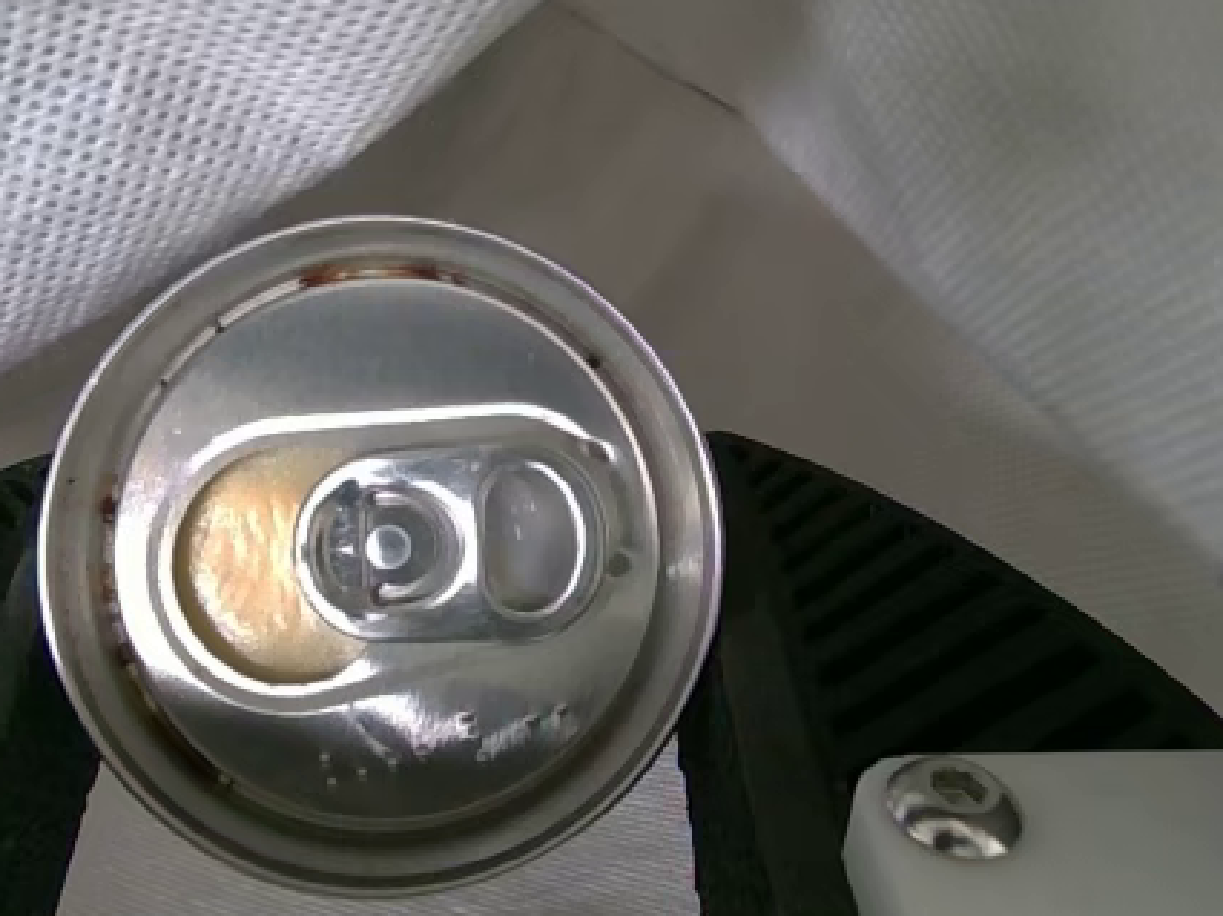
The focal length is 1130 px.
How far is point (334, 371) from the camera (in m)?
0.092
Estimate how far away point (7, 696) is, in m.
0.083
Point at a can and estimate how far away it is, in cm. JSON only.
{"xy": [391, 687], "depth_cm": 9.0}
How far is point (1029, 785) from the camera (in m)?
0.066
